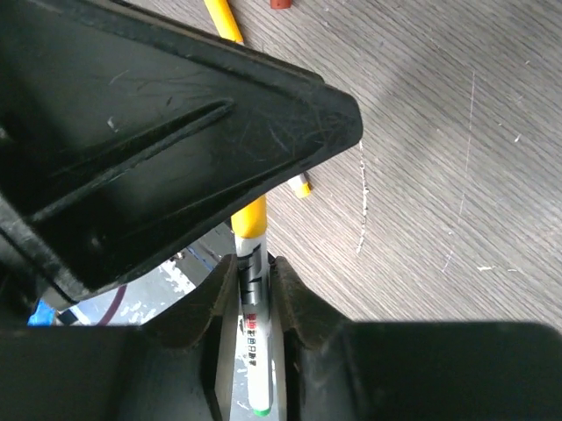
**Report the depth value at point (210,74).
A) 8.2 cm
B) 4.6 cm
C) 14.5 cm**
A) 8.2 cm

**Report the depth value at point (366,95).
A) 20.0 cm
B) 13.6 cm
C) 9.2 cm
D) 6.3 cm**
A) 20.0 cm

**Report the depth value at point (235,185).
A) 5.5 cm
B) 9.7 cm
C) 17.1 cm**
B) 9.7 cm

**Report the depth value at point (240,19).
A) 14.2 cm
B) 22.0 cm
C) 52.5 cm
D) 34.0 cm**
B) 22.0 cm

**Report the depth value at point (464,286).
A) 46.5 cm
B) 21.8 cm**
B) 21.8 cm

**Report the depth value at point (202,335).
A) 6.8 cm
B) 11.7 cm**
A) 6.8 cm

